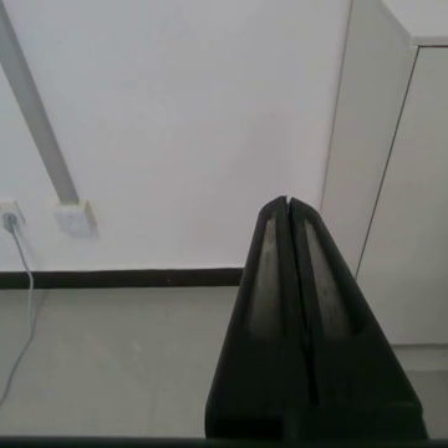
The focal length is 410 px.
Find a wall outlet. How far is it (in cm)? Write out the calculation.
Position in the image: (75, 215)
Opposite edges: (57, 223), (94, 217)
Size in pixels = √((94 - 57)² + (223 - 217)²) = 37 px
True size ≈ 9.2 cm
Depth = focal length × true size / size in pixels = 410 × 9.2 / 37 = 101.9 cm
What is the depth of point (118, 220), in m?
1.007
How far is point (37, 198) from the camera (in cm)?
96.4
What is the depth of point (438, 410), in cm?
96.1
